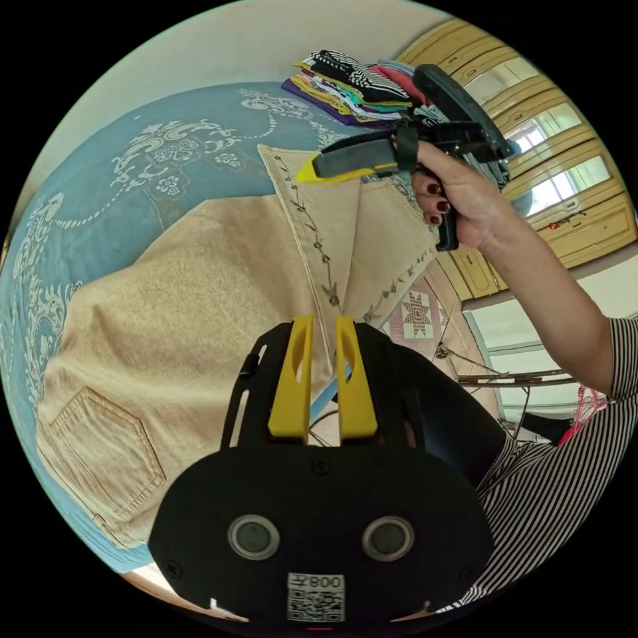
| the surface at [307, 157] range from camera | 35.1 centimeters. |
| the surface at [236, 195] distance from viewpoint | 27.2 centimeters. |
| the surface at [486, 298] depth from viewpoint | 149.4 centimeters. |
| the surface at [476, 382] minus the surface at [274, 275] depth | 105.0 centimeters. |
